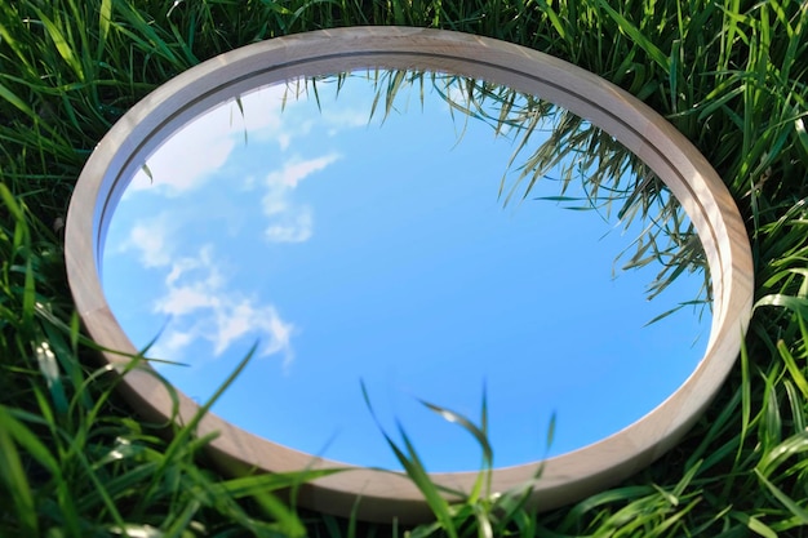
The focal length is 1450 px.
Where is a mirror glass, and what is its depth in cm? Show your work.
Location: (407, 267)
Opposite edges: (107, 236), (706, 303)
Size in pixels = sqrt((706 - 107)^2 + (303 - 236)^2) = 603 px
True size: about 43.0 cm
Distance from the camera = focal length * true size / size in pixels = 1450 * 43.0 / 603 = 103.4 cm
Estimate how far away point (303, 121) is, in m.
1.124
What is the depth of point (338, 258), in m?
1.036
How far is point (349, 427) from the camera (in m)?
0.949
